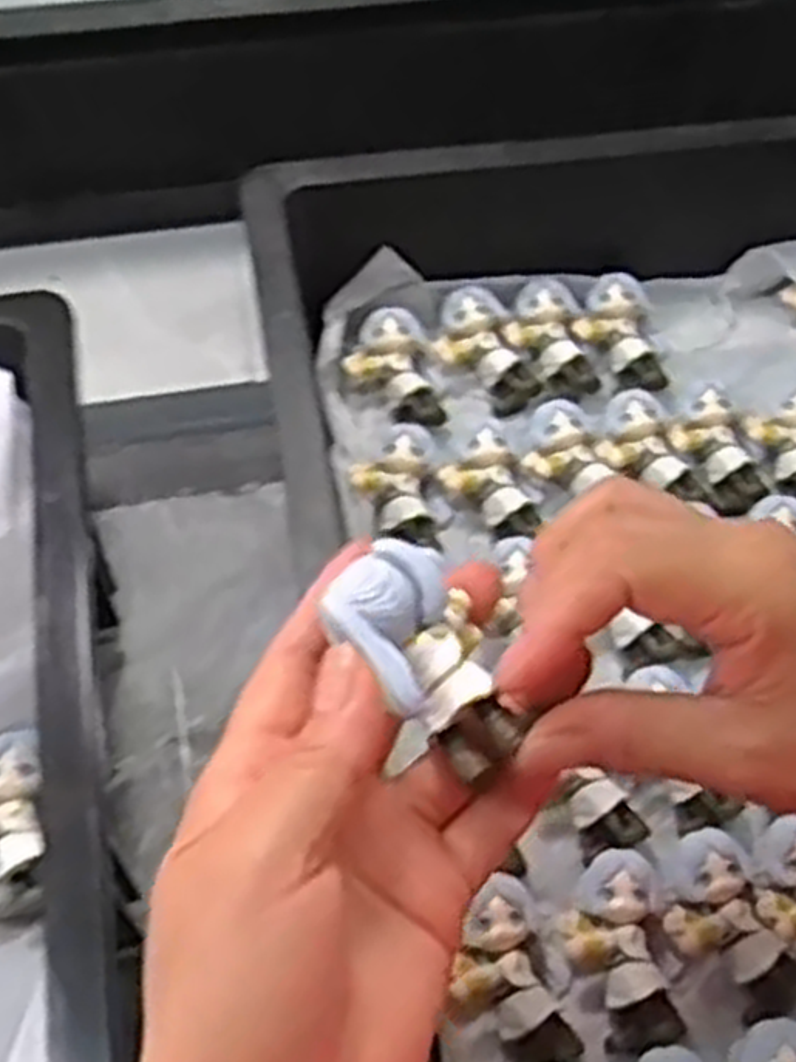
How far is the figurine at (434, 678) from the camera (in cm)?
30.5
